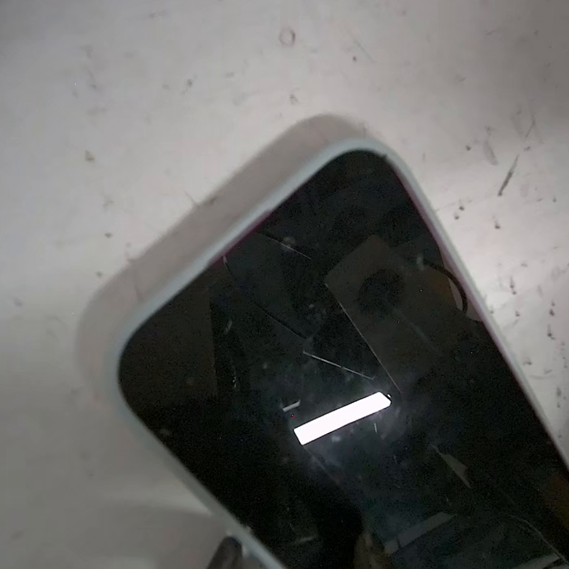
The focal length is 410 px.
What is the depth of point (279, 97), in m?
0.085
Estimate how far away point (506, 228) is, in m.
0.110
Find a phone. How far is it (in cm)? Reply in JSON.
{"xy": [321, 379], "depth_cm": 8.9}
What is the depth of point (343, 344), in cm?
9.0
